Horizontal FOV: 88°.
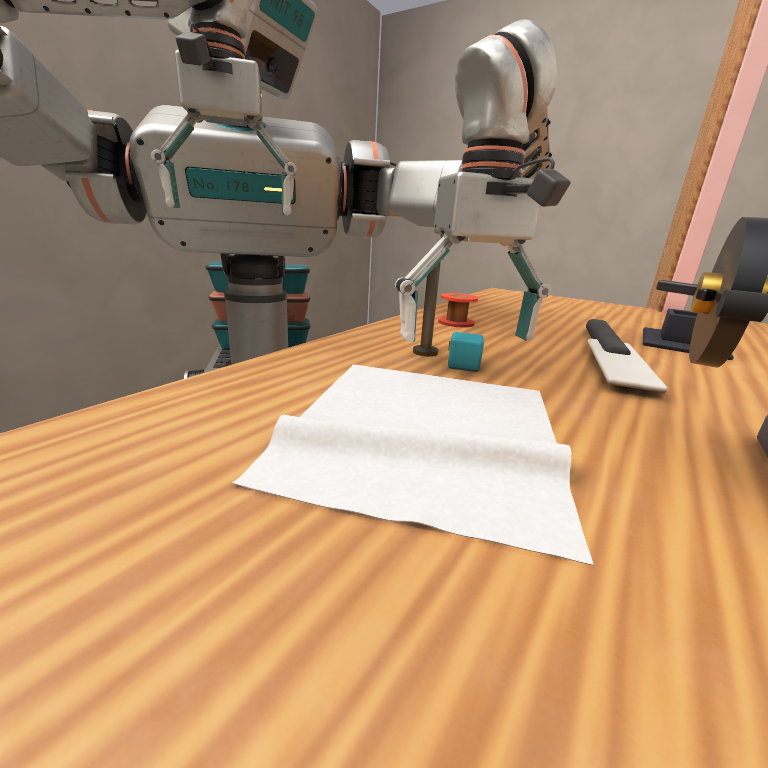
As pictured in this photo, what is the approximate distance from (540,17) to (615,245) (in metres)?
1.522

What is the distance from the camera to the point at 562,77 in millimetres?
2547

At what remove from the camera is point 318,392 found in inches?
15.79

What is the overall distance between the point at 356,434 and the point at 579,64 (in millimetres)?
3247

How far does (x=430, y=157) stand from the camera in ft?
10.277

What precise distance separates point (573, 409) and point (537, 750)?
31.5 cm

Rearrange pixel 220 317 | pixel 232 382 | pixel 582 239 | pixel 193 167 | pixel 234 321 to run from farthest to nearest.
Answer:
1. pixel 582 239
2. pixel 220 317
3. pixel 234 321
4. pixel 193 167
5. pixel 232 382

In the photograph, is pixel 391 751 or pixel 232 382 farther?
pixel 232 382

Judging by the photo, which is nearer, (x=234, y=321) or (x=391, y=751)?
(x=391, y=751)

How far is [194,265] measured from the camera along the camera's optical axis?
2.215 m

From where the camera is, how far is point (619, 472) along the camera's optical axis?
295 millimetres

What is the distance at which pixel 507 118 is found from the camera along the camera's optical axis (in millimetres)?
375

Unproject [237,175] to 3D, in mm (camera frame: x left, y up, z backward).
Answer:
(297, 423, -800)

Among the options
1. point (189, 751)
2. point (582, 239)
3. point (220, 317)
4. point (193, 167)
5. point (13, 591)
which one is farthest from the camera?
point (582, 239)

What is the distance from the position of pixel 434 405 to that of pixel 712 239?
2.930m

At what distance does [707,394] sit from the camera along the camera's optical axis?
1.512ft

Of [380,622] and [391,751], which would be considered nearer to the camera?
[391,751]

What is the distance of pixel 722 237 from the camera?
7.752 ft

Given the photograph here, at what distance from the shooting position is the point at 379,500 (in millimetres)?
248

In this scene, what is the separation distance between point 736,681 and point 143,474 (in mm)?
322

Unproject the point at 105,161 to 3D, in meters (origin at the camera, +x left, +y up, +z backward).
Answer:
(0.550, 0.439, -0.778)

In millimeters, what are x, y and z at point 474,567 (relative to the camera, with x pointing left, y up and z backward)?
(-47, -95, -204)

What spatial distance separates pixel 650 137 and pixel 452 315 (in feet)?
8.683
